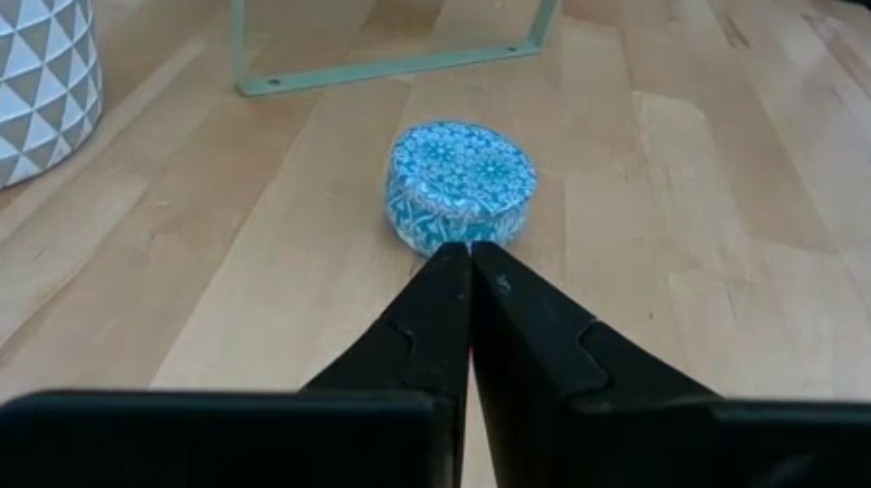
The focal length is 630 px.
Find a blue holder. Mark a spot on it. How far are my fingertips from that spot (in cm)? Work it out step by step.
Where the fingertips would meet: at (465, 269), depth ~ 11.0 cm
Blue holder: at (460, 187), depth ~ 25.1 cm
Ahead = object depth - fingertip depth = 25.1 - 11.0 = 14.1 cm
Right of the fingertips ~ 1.1 cm
Down from the fingertips ~ -0.8 cm
Distance = sqrt(ahead**2 + right**2 + down**2) = sqrt(14.1**2 + 1.1**2 + (-0.8)**2) = 14.2 cm
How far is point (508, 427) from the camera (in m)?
0.078
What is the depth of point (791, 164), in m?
0.375
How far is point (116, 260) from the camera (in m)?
0.242
